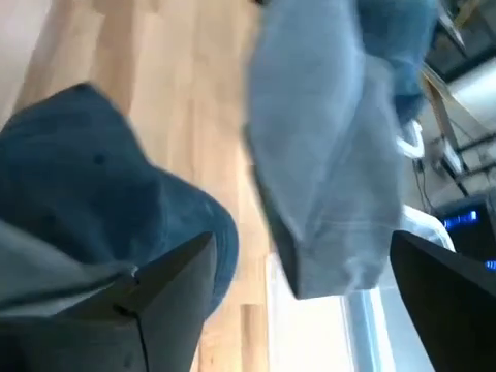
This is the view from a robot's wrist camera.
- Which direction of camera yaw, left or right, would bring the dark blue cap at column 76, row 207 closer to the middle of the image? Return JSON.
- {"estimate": "left"}
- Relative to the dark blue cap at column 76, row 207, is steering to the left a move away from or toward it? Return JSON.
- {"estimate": "toward"}
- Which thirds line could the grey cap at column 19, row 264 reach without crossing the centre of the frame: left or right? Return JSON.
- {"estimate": "left"}
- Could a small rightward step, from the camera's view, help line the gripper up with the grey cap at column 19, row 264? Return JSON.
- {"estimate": "no"}
